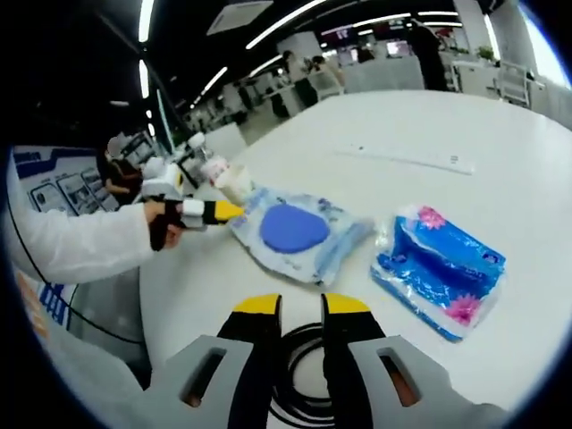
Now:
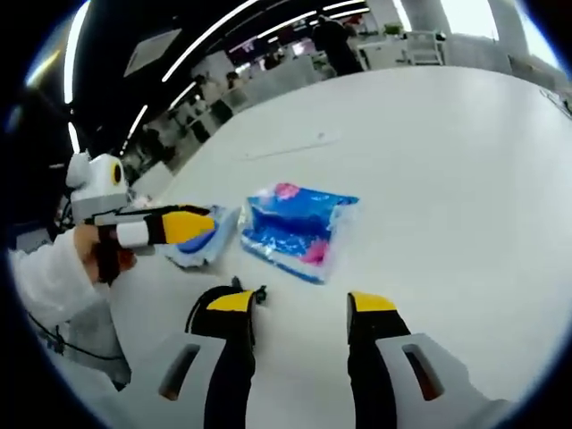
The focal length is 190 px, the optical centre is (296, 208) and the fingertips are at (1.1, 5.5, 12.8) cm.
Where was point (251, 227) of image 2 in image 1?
[388, 254]
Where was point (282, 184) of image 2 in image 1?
[427, 208]
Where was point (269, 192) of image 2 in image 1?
[413, 214]
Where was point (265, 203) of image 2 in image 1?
[411, 227]
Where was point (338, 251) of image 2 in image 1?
[484, 312]
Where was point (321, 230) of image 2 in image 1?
[476, 286]
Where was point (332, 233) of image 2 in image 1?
[487, 294]
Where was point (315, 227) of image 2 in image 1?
[471, 281]
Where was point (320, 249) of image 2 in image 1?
[467, 306]
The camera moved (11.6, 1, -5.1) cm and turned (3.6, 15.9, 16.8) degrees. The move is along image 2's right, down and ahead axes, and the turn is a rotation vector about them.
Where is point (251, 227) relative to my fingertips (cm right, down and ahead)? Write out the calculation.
In image 1: (388, 254)
Lens distortion: too large to triangulate
Depth ≈ 24.5 cm
Right of the camera = (x - centre x) · depth / focal length = (251 - 296) · 24.5 / 190 = -5.8 cm
Down from the camera = (y - centre y) · depth / focal length = (227 - 208) · 24.5 / 190 = 2.5 cm
From the fingertips = (right, down, depth) - fingertips = (-5.8, 2.5, 24.5) - (1.1, 5.5, 12.8) = (-6.9, -3.0, 11.7) cm
Would closing now pinch that exact spot? no
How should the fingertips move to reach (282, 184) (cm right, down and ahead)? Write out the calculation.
In image 1: (427, 208)
Lens distortion: too large to triangulate
Depth ≈ 27.3 cm
Right of the camera = (x - centre x) · depth / focal length = (282 - 296) · 27.3 / 190 = -2.0 cm
Down from the camera = (y - centre y) · depth / focal length = (184 - 208) · 27.3 / 190 = -3.4 cm
From the fingertips = (right, down, depth) - fingertips = (-2.0, -3.4, 27.3) - (1.1, 5.5, 12.8) = (-3.1, -8.9, 14.5) cm
Would closing now pinch that exact spot? no
